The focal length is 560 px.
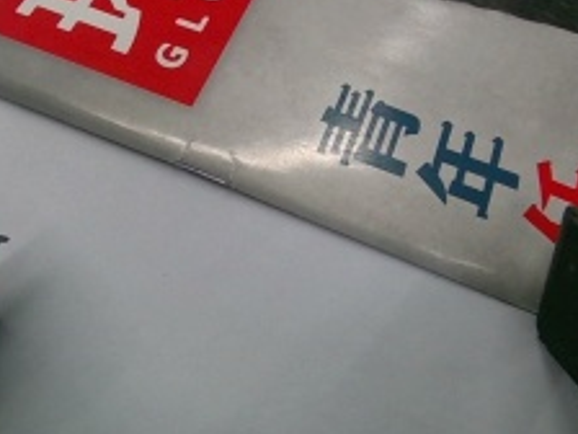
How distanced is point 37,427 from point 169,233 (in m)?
0.04

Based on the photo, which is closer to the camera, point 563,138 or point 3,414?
point 3,414

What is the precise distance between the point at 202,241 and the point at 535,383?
0.06 metres

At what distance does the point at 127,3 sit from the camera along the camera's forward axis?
113 millimetres

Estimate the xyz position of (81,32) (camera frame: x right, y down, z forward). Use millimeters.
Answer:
(-42, -37, 109)

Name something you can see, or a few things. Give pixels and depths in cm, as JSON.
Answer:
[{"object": "magazine", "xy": [403, 78], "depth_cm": 11.5}]

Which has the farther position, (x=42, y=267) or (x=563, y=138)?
(x=563, y=138)

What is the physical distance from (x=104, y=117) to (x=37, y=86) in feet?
0.05

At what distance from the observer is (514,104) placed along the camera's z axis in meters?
0.12

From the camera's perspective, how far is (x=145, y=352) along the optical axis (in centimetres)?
8.9

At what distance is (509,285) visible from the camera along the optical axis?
0.329 ft

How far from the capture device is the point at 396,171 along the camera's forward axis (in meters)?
0.11

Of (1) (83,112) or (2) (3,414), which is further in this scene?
(1) (83,112)

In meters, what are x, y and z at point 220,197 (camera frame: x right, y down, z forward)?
(-0.013, -0.004, 0.103)

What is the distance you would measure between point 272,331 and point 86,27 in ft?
0.23

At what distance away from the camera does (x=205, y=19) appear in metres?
0.11

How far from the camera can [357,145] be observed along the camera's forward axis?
4.21 inches

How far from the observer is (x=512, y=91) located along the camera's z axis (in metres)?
0.12
